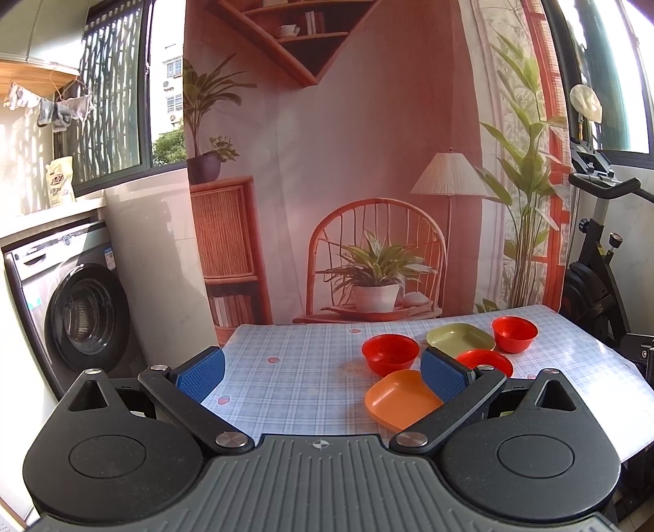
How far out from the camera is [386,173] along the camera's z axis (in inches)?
31.24

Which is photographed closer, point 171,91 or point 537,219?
point 537,219

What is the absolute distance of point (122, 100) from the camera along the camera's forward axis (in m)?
1.261

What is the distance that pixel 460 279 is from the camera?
35.24 inches

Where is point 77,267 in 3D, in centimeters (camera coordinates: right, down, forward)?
(-105.5, -4.2, 101.7)

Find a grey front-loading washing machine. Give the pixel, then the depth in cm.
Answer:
(74, 311), 113.4 cm

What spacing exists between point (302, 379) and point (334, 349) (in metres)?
0.133

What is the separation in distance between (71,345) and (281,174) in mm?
1082

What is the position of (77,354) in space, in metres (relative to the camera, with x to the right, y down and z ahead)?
(-1.015, 0.324, 0.940)

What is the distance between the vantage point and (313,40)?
2.198 ft

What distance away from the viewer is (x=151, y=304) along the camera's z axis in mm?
1421

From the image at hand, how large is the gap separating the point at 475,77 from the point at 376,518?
1.000m

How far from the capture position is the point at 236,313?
37.47 inches

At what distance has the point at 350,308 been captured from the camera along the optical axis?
93.3cm

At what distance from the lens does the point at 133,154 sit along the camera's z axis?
130.6cm

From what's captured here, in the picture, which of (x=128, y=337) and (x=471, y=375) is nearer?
(x=471, y=375)

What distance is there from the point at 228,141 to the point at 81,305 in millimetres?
1138
